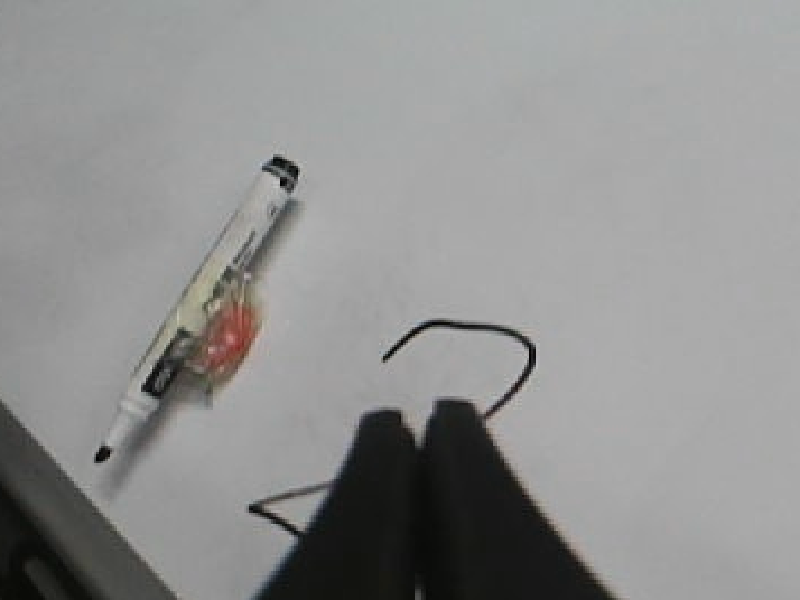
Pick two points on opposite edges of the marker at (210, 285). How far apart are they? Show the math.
Actual span: about 13.3 cm
Endpoints: (97, 462), (290, 162)
Span in the image = sqrt((290 - 97)^2 + (462 - 162)^2) = 357 px
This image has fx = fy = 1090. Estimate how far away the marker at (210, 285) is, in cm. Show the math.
Distance from the camera = focal length * actual span / span in the image = 1090 * 13.3 / 357 = 40.6 cm
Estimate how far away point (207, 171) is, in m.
0.498
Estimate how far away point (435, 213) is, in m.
0.419
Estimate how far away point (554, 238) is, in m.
0.386
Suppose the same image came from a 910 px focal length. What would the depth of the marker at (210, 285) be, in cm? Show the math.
Distance from the camera = focal length * actual span / span in the image = 910 * 13.3 / 357 = 33.9 cm
